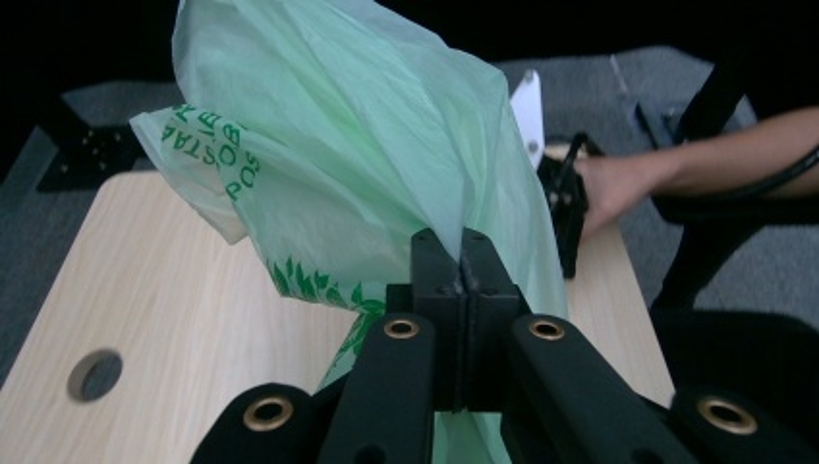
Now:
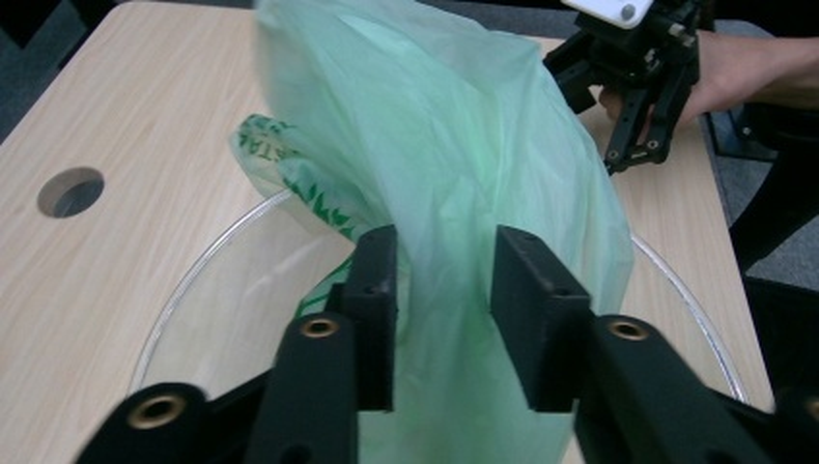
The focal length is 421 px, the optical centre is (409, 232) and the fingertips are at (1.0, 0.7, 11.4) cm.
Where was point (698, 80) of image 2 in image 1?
[588, 208]
